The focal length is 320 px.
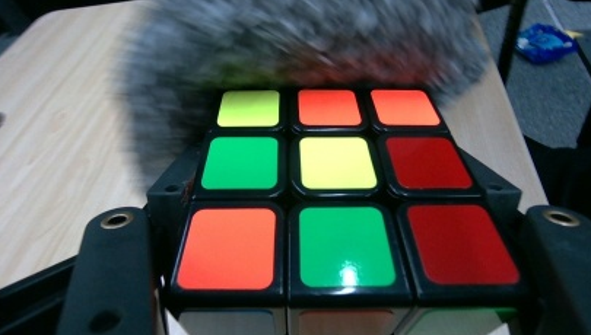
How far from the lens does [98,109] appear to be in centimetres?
32.7

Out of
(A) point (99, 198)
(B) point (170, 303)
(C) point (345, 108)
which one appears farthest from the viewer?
(A) point (99, 198)

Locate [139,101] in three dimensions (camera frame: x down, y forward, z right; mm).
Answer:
(-22, 104, -51)

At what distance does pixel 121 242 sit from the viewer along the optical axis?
6.4cm

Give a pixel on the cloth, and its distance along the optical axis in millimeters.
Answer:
(302, 35), 84 millimeters

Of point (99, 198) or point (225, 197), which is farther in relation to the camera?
point (99, 198)

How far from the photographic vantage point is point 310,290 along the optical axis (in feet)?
0.193

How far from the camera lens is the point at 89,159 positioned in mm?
286

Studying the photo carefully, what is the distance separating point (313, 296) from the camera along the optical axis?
58 mm

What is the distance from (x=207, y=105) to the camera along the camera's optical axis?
9.8cm

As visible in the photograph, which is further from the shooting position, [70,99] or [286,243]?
[70,99]

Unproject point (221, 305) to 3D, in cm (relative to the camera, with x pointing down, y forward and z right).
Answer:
(2.6, 5.9, -1.4)

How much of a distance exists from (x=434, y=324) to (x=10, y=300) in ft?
0.277

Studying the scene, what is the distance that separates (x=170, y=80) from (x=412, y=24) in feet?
0.245

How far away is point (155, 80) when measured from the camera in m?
0.100

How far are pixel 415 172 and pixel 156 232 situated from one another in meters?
0.063

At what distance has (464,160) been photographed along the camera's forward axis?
0.079m
